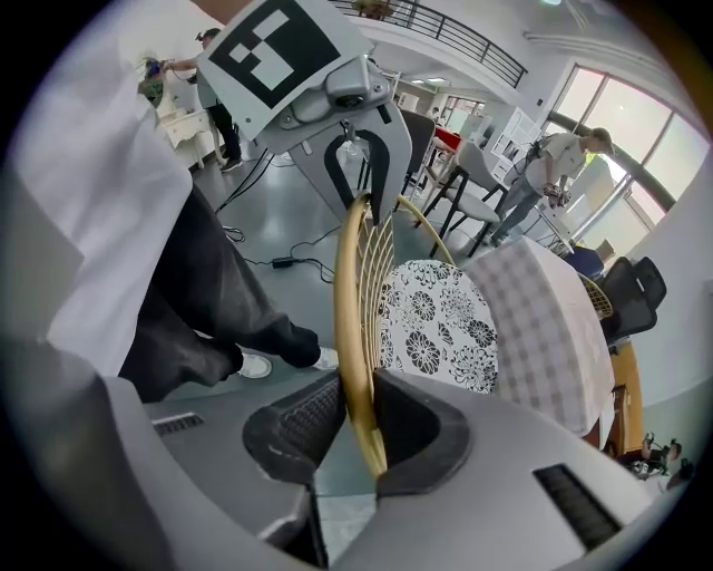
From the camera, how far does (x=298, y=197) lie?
128.2 centimetres

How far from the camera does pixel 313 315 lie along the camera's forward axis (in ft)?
2.759

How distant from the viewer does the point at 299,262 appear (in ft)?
3.204

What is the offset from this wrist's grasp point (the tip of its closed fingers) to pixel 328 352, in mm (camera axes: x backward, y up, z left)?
(-624, -248, 140)

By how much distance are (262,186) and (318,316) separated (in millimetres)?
1369

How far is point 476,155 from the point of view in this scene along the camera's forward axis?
2.859 feet

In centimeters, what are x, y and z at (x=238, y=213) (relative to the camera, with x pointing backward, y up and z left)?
(-109.6, 58.3, 96.1)

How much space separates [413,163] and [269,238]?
1.118 m

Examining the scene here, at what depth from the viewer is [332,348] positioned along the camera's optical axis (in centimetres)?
77.8

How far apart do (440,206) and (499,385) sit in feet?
5.873

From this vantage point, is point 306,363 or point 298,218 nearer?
point 306,363

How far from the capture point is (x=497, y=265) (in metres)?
0.517

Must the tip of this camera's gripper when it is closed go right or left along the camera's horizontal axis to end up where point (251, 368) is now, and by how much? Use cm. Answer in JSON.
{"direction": "left", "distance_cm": 47.1}

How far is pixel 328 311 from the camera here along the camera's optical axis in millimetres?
865

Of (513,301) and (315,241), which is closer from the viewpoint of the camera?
(513,301)

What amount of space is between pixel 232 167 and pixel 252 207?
99.4 centimetres

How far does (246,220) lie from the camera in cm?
107.2

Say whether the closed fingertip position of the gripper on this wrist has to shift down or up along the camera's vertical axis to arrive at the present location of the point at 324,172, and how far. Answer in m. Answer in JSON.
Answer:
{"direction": "up", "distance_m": 0.154}

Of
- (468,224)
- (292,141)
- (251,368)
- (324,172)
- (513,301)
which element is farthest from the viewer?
(468,224)

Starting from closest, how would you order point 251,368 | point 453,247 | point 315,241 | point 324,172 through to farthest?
point 324,172 < point 251,368 < point 315,241 < point 453,247

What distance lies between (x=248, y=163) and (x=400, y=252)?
80.88 inches

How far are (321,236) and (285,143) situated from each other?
1053 mm

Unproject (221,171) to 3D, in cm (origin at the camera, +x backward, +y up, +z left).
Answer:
(-135.9, 133.1, 159.6)

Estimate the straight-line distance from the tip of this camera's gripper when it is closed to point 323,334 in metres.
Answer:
0.740

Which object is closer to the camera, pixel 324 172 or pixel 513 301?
pixel 324 172

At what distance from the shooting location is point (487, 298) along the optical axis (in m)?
0.550

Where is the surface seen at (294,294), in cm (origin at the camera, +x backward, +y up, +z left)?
(-87.4, -4.3, 35.6)
